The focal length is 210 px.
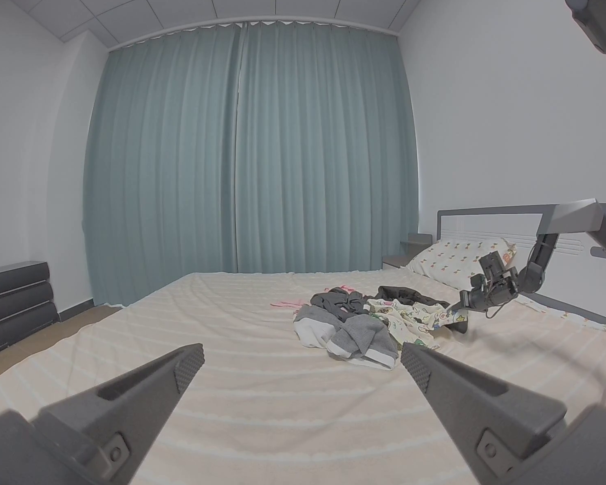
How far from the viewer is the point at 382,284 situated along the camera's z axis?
1.150 meters

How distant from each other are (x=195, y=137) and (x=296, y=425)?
1997 millimetres

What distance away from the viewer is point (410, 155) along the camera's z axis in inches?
70.44

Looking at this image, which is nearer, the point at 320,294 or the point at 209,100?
the point at 320,294

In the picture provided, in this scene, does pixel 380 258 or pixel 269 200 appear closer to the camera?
pixel 269 200

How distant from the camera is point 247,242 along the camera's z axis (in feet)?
5.614

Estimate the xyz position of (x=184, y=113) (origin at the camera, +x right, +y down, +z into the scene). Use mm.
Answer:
(-1054, -1150, 1547)

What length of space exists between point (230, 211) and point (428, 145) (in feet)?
5.942

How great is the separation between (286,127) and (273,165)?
0.359 meters

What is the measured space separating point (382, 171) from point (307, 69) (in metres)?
1.198

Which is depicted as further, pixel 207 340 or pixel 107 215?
pixel 107 215

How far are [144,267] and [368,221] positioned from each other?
6.807 ft

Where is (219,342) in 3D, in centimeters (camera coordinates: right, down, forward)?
(-25.8, 30.8, 59.0)

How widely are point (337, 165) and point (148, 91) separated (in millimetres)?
1982

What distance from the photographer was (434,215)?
161.2 centimetres

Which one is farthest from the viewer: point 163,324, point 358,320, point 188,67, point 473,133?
point 188,67

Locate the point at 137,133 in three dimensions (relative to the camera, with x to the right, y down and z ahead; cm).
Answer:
(-153.3, -102.0, 151.1)

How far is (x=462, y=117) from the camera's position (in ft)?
3.743

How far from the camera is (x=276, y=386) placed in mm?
413

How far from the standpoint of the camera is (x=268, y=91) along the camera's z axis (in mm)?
1610

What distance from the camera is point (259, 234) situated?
171.7cm

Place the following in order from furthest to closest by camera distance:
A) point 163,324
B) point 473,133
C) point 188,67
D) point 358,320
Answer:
1. point 188,67
2. point 473,133
3. point 163,324
4. point 358,320

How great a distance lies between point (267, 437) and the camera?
274mm
